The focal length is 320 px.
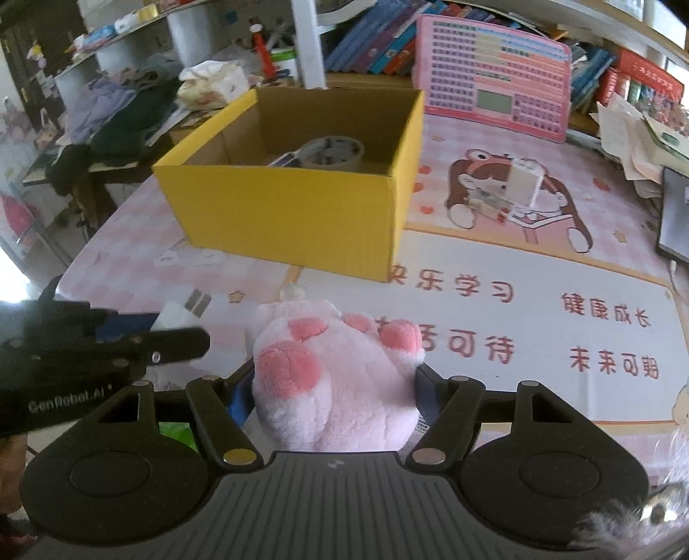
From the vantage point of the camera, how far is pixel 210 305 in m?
0.307

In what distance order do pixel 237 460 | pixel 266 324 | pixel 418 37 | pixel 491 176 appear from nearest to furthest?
pixel 237 460, pixel 266 324, pixel 491 176, pixel 418 37

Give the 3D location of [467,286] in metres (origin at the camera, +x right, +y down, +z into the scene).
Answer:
(0.130, 0.000, 0.294)

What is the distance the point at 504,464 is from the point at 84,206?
943 mm

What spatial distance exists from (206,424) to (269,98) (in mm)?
448

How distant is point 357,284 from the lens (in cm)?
30.6

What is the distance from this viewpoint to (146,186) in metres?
0.481

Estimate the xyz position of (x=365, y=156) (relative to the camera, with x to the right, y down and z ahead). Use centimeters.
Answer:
(4.4, -18.4, 42.7)

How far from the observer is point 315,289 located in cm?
30.7

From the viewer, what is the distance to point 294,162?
40.6 cm

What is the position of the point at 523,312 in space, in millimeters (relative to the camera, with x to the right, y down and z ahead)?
(181, 25, 268)

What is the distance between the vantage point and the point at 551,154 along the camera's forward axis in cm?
44.6

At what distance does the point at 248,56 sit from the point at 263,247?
593 mm

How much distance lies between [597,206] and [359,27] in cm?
58.6

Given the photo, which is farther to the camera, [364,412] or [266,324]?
[266,324]

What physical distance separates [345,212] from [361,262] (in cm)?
5.9

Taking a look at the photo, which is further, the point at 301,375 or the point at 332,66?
the point at 332,66

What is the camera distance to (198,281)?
1.076 ft

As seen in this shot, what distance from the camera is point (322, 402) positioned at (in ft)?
0.317

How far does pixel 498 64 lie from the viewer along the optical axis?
1.454 feet

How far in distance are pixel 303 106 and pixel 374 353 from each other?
1.282ft

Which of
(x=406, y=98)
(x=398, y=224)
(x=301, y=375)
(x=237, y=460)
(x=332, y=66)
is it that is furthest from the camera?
(x=332, y=66)
